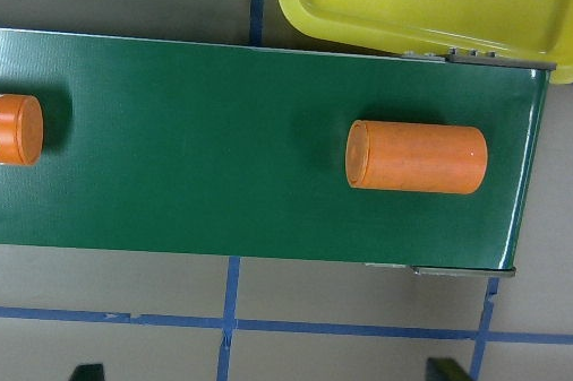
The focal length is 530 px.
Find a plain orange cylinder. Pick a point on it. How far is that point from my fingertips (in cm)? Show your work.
Where the fingertips would meet: pixel (261, 372), depth ≈ 16.0 cm
Plain orange cylinder: pixel (420, 157), depth ≈ 34.1 cm
Forward = object depth - fingertip depth = 34.1 - 16.0 = 18.1 cm
Right of the fingertips ≈ 11.6 cm
Down from the fingertips ≈ -7.4 cm
Total distance = √(forward² + right² + down²) = √(18.1² + 11.6² + (-7.4)²) = 22.7 cm
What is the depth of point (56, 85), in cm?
35.5
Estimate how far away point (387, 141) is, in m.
0.340
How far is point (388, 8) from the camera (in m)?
0.415
